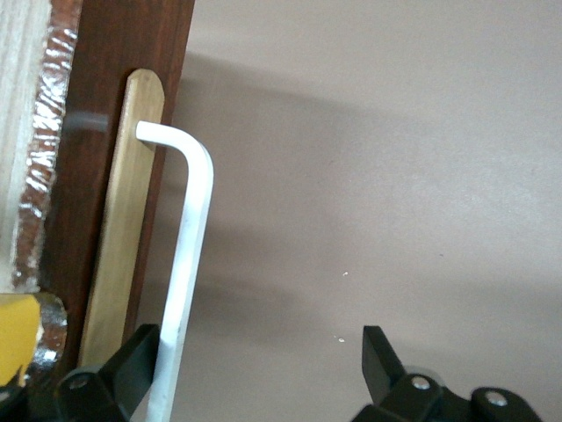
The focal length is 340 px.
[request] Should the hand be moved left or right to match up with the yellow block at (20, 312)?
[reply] Left
